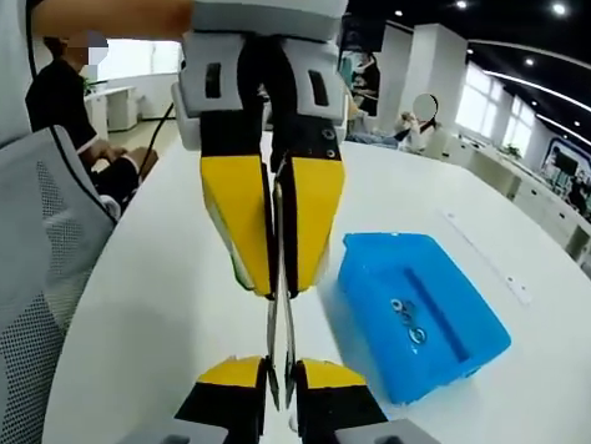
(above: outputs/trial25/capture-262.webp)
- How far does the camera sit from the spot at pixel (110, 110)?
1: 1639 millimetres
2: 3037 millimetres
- 2
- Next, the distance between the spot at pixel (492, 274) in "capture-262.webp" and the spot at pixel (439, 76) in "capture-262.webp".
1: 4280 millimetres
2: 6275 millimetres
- 1
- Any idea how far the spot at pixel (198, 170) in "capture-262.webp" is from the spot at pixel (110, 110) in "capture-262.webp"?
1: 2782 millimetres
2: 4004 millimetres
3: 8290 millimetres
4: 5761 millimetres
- 2
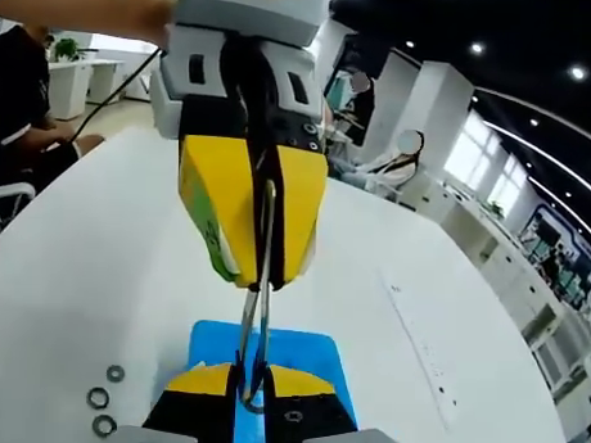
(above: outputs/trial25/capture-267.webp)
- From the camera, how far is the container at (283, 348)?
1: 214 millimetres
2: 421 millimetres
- 1
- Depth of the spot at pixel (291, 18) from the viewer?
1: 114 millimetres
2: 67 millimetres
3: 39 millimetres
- 1
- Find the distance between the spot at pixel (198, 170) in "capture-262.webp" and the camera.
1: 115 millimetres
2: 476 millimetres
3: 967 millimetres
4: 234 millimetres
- 2
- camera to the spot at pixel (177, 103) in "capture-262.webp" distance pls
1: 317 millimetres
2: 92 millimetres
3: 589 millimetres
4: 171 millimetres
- 2
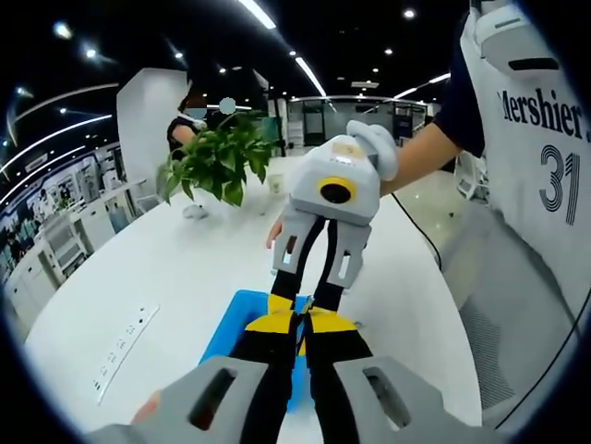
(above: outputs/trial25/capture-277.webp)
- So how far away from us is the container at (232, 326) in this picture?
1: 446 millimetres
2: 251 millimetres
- 2
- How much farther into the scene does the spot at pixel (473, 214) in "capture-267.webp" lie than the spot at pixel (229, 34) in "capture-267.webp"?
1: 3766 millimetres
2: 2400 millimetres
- 2
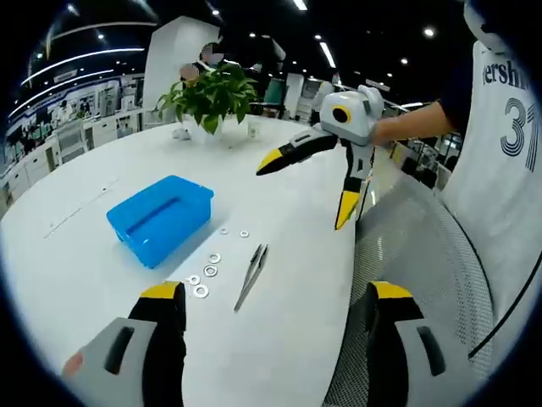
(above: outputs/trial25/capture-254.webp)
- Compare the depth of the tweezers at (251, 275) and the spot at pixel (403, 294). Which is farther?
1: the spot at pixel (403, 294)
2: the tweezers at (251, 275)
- 2
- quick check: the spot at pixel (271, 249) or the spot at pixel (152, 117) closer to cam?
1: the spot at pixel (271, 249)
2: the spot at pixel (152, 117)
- 1
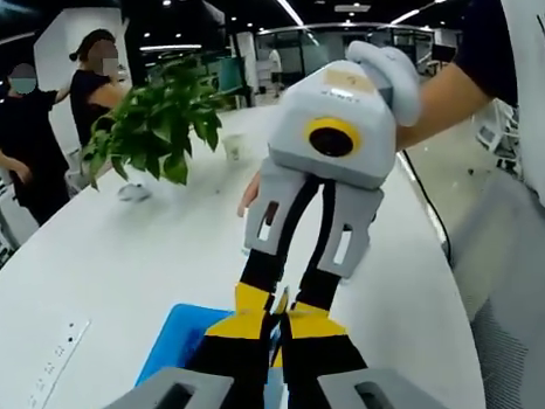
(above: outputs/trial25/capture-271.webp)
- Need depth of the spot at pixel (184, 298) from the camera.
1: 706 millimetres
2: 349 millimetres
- 2
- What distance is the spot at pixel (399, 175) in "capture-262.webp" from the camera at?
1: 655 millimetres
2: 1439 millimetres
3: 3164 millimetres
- 1
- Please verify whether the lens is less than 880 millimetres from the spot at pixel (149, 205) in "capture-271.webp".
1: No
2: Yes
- 2
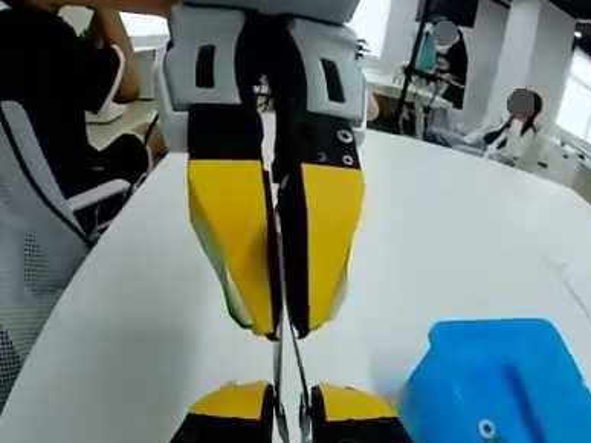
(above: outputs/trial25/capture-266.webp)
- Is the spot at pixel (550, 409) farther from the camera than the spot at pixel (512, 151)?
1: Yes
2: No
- 2
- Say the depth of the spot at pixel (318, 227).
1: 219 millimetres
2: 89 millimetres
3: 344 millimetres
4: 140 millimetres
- 2
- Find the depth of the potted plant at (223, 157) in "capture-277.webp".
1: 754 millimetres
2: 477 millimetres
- 2
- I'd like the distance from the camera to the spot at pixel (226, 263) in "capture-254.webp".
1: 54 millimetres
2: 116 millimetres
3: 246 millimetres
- 3
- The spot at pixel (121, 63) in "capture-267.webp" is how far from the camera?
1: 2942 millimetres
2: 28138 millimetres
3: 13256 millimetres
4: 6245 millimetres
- 1
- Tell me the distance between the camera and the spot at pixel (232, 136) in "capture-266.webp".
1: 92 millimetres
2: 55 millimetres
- 1
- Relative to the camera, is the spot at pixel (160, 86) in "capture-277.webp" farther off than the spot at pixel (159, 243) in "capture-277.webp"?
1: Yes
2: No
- 1
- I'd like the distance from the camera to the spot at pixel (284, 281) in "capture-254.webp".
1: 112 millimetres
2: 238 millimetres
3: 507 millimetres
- 2
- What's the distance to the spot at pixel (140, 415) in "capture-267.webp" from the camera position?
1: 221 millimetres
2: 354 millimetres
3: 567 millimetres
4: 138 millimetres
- 4
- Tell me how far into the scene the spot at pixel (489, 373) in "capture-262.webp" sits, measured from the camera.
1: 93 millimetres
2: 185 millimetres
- 2
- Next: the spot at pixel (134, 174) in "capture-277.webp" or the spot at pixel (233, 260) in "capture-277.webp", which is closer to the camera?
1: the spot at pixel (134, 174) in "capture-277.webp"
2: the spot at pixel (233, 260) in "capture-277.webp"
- 2
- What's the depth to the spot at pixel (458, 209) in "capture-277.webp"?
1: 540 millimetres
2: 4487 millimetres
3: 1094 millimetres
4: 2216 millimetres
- 4
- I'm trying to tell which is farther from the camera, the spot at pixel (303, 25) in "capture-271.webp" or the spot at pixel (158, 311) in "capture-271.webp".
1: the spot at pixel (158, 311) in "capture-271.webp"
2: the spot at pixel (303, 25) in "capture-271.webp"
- 2
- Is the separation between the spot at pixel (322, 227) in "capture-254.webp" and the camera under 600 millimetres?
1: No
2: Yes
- 2
